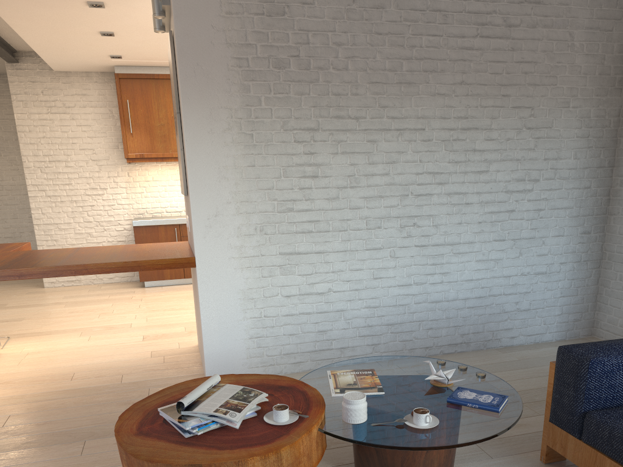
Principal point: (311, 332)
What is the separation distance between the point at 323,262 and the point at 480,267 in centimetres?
129

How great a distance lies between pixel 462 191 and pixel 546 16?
4.32ft

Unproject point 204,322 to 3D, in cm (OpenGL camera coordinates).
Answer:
(-74, 7, -370)

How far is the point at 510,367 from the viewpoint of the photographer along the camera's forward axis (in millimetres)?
3960

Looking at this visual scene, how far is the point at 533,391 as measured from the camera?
11.6 ft

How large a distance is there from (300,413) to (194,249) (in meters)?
1.75

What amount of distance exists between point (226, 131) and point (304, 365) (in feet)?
5.65

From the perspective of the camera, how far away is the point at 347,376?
2.73 metres

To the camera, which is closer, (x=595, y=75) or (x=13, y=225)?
(x=595, y=75)

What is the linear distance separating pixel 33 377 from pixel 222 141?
2.30m

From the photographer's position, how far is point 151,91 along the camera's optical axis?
6.82m

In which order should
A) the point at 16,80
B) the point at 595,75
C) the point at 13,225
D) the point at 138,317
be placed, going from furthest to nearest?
the point at 13,225, the point at 16,80, the point at 138,317, the point at 595,75

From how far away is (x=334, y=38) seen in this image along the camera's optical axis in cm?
343

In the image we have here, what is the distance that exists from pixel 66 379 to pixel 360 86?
9.80ft

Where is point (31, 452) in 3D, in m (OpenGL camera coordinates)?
(-1.54, -0.66, -2.93)

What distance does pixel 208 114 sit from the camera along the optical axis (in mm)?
3353

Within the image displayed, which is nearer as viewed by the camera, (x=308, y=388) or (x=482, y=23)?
(x=308, y=388)

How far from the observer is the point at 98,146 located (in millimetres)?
7212

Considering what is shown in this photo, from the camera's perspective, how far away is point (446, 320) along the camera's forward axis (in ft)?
13.8

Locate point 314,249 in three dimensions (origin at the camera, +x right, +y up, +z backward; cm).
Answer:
(2, 59, -377)

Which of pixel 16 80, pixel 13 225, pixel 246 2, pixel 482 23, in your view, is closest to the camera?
pixel 246 2

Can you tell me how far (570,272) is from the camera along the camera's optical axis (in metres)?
4.39

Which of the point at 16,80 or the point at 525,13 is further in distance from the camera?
the point at 16,80
